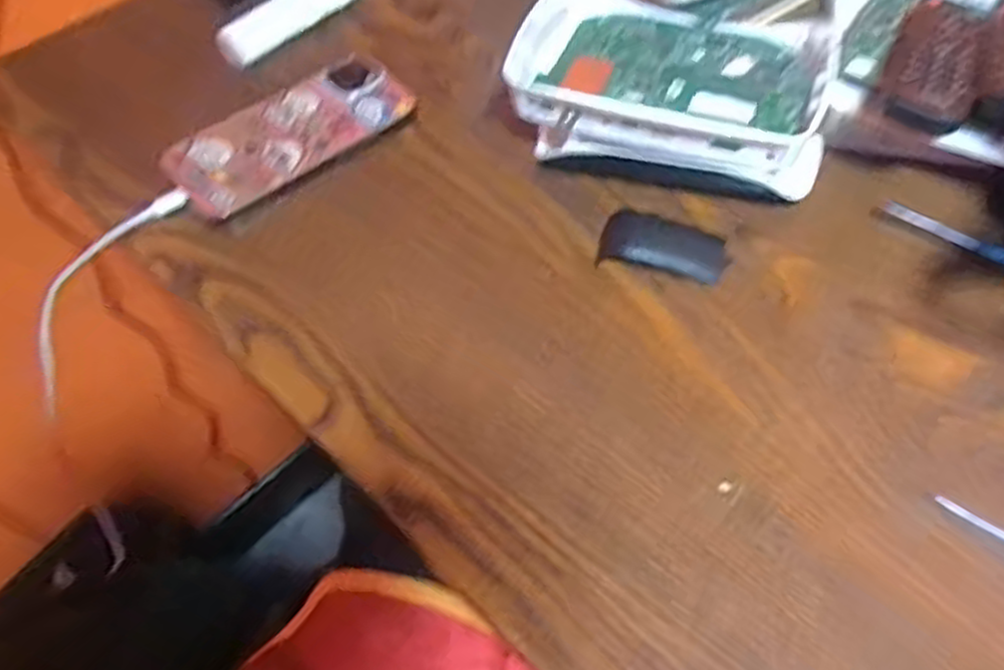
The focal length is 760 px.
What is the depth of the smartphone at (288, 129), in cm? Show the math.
Edge pixels: (180, 191), (397, 79)
True size parallel to the image plane ≈ 15.3 cm
Size in pixels = √((397 − 180)² + (191 − 79)²) = 244 px
Distance from the camera = focal length × true size / size in pixels = 760 × 15.3 / 244 = 47.7 cm
